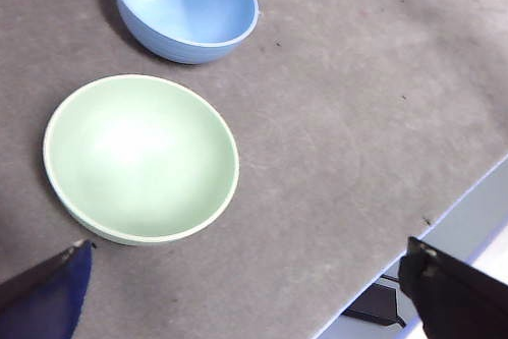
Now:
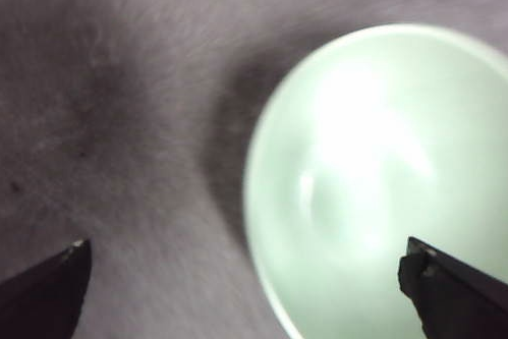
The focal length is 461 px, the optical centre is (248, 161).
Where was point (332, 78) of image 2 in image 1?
[95, 102]
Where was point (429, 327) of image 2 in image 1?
on the gripper
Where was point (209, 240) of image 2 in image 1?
[37, 205]
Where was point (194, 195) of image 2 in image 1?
[26, 181]
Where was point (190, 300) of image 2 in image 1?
[26, 238]
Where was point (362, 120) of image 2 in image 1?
[126, 129]
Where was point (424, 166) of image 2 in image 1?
[166, 151]
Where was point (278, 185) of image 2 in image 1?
[73, 161]
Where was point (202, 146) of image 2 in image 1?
[29, 155]
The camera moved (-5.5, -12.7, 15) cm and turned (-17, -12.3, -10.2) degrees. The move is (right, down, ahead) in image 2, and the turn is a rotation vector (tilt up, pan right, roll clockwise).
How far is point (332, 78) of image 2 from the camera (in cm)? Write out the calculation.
In image 1: (95, 102)
Lens distortion: small
With the camera's turn undone = (95, 102) rotated by (17, 12.3, 10.2) degrees = (216, -60)
Parallax in y = -60 - 78 = -138 px
Pixels from centre = -60 - 161 = -221 px
Depth = (focal length * move down - pixels from centre * move ahead) / parallax = (461 * (-12.7) - (-221) * 15) / (-138) = (-5854.7 - (-3315)) / (-138) = -2539.7 / (-138) = 18.4 cm
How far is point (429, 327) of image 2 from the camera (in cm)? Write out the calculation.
In image 1: it moves with the camera, so can't triangulate
Estimated depth: about 11.8 cm
